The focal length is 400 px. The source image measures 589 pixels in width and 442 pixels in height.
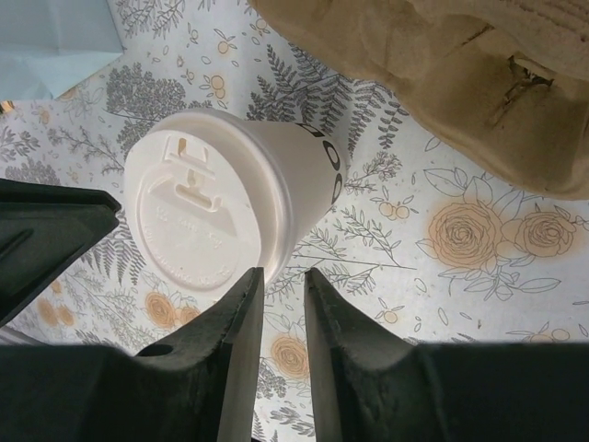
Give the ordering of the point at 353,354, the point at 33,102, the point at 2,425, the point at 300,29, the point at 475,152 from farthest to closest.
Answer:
the point at 33,102 → the point at 300,29 → the point at 475,152 → the point at 353,354 → the point at 2,425

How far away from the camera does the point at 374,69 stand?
0.210m

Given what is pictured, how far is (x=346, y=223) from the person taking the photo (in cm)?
27.2

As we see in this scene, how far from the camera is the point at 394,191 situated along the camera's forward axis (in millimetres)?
251

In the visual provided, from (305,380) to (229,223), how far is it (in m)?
0.214

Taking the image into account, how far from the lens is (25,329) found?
1.782 ft

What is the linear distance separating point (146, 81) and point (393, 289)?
249 mm

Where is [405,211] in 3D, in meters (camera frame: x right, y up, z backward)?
(0.069, 0.006, -0.251)

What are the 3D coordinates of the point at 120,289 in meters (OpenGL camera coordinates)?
(-0.184, -0.072, -0.412)

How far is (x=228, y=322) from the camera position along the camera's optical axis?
9.1cm

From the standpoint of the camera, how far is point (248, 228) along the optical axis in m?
0.161

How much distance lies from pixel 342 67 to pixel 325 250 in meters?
0.123

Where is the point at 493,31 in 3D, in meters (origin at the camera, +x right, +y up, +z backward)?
(0.090, 0.086, -0.182)

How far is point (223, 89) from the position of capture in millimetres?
286

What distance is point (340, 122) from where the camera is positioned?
0.834 ft

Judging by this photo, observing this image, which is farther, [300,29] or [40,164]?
[40,164]

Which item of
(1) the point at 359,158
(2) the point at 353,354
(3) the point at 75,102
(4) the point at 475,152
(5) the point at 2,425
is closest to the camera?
(5) the point at 2,425

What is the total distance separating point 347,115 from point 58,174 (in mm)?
318

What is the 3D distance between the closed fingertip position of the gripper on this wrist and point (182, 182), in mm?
61

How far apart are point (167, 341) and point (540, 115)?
0.198m

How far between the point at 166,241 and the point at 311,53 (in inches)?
5.49

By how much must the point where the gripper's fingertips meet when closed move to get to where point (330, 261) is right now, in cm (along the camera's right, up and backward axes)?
(3.0, -0.9, -13.7)

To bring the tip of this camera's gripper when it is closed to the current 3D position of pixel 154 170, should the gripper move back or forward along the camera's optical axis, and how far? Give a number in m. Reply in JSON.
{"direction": "forward", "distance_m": 0.025}

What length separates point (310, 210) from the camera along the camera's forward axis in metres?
0.200

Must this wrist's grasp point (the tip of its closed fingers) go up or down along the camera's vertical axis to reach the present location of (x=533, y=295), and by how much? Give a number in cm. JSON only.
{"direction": "down", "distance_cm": 2.3}

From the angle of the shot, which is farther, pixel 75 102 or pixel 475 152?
pixel 75 102

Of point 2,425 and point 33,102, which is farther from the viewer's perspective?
point 33,102
